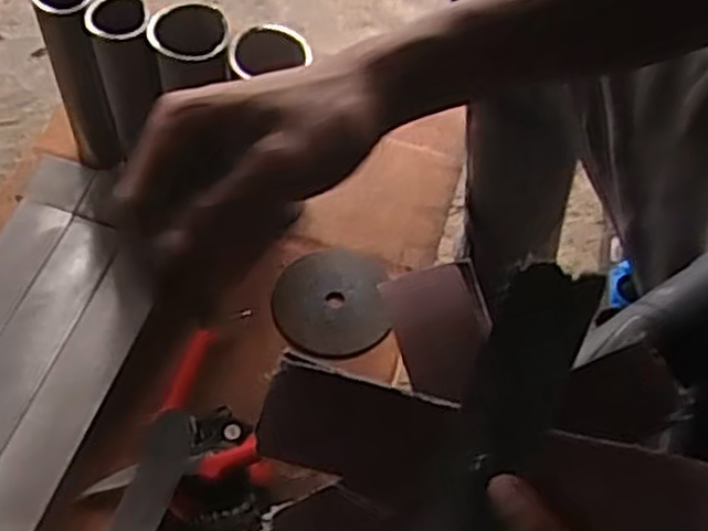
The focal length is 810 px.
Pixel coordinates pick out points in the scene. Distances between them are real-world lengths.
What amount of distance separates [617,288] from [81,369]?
66.5cm

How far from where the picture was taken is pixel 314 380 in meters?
0.375

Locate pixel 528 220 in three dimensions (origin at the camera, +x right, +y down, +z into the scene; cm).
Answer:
(16.6, -4.3, 77.6)

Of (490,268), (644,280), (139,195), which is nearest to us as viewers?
(139,195)

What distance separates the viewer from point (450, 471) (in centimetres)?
37.3

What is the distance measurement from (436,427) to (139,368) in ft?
1.020

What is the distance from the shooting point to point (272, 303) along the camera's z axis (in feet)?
2.188

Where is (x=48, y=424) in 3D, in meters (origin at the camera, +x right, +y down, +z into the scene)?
(-0.224, 0.117, 0.581)

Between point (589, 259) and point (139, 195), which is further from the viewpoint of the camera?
point (589, 259)

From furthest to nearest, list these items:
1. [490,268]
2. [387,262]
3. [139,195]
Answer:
[490,268], [387,262], [139,195]

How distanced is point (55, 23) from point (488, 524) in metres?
0.485

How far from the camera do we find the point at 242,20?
4.441ft

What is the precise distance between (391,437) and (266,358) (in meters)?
0.280

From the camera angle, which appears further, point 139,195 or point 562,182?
point 562,182

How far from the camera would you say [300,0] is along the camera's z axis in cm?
135.8

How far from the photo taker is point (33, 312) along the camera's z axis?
63.8 centimetres

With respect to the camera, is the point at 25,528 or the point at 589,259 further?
the point at 589,259

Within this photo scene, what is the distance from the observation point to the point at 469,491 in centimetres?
36.9

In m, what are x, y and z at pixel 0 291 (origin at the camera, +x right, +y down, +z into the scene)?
(-0.286, 0.022, 0.645)

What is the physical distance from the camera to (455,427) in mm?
379

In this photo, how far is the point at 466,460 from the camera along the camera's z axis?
0.374m

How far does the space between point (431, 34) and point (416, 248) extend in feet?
1.223

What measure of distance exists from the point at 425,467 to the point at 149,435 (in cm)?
28.9
